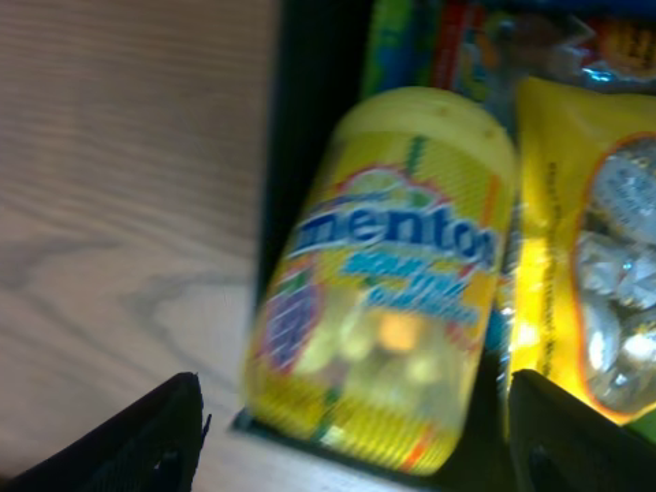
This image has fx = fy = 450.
What is the lateral distance, with direction, from the gripper tips to the packet at column 652, row 302?
1. 0.077 m to the left
2. 0.077 m to the right
Answer: 2. 0.077 m to the right
What's the z-distance of the packet at column 652, row 302 from the camera?
1. 0.028 m
2. 0.112 m
3. 0.225 m
4. 0.055 m
Answer: 2. 0.112 m
